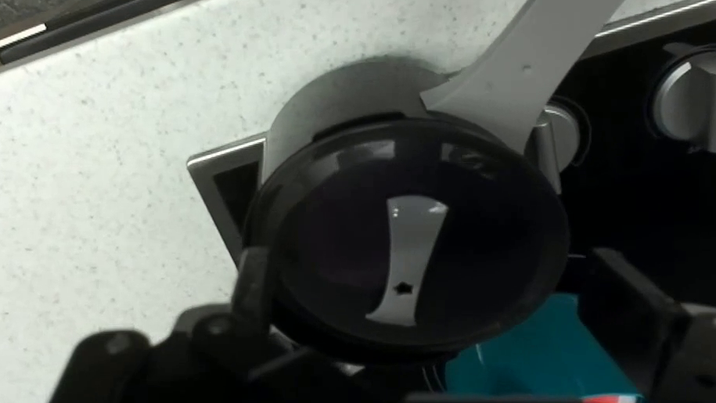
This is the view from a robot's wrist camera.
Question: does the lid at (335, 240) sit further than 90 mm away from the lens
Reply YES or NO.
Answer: YES

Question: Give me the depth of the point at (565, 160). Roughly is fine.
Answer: I'd estimate 29 cm.

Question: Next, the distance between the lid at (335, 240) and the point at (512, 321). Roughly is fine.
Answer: ~7 cm

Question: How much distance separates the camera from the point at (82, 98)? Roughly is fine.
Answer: Roughly 26 cm from the viewpoint.

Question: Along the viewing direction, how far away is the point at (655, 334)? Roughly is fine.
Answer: Approximately 13 cm.

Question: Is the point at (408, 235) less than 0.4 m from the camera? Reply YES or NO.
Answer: YES

